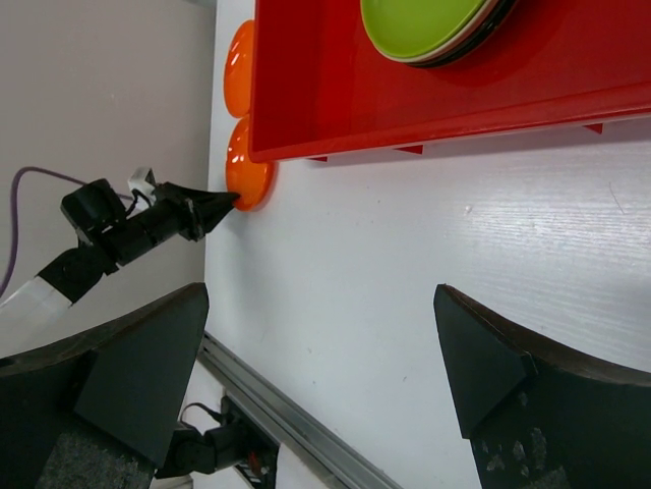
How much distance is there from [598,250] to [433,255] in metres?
0.133

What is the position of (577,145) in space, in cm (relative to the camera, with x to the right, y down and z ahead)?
(16.4, -6.5, 26.6)

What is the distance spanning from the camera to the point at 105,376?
0.277ft

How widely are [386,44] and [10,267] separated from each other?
2.348 ft

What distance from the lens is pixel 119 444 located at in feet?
0.295

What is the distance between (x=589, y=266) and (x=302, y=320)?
0.354 m

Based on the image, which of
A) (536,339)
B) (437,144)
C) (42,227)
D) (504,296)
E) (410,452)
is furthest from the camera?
(42,227)

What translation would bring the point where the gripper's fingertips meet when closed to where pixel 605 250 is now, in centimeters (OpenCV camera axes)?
(17.9, -1.4, 10.4)

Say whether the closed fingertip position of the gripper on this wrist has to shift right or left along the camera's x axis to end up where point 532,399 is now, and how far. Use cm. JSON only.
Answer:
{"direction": "right", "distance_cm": 4.4}

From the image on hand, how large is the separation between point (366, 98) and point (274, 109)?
121 millimetres

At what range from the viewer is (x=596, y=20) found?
25.5cm

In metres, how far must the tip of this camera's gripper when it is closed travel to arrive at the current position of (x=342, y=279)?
0.317

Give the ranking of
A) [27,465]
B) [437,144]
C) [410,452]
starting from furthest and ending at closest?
[410,452] > [437,144] > [27,465]

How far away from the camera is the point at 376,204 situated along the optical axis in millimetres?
419

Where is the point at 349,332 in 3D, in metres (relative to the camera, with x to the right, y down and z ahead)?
(0.017, 0.103, 0.454)

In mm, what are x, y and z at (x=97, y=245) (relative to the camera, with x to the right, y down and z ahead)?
(-317, 5, 529)

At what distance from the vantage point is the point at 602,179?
255 mm

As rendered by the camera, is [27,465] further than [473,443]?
No

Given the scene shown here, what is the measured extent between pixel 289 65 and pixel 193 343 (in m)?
0.431

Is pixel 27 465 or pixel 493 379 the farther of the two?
pixel 493 379

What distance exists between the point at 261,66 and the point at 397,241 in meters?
0.266

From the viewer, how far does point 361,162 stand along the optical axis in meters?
0.439

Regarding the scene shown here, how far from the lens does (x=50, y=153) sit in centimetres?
69.4

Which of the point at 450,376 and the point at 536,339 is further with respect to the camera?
the point at 450,376

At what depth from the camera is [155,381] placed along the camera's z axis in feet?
0.352

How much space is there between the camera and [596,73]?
255mm

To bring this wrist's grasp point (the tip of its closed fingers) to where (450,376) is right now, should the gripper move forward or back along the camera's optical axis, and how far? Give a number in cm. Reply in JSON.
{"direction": "back", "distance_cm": 2.0}
